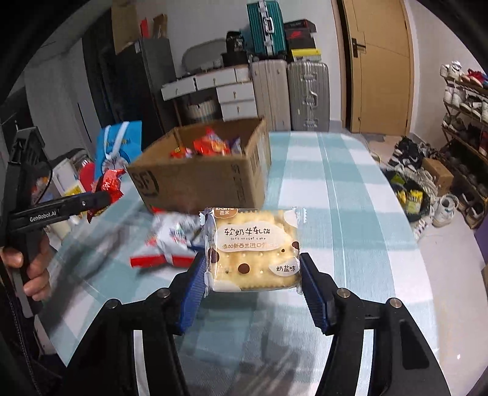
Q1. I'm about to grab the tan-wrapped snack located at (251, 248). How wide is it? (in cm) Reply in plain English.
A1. The real-world width of the tan-wrapped snack located at (251, 248) is close to 6.0 centimetres.

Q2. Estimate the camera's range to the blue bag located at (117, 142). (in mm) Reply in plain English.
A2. The camera is separated from the blue bag located at (117, 142) by 524 millimetres.

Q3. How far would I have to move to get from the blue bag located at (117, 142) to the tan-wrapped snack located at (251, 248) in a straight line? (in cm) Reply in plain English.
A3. The blue bag located at (117, 142) and the tan-wrapped snack located at (251, 248) sit about 69.9 centimetres from each other.

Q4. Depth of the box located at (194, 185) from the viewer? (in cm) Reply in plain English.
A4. In this image, the depth of the box located at (194, 185) is roughly 23.1 centimetres.

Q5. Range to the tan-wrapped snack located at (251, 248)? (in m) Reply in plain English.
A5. The z-distance from the camera to the tan-wrapped snack located at (251, 248) is 0.117 metres.

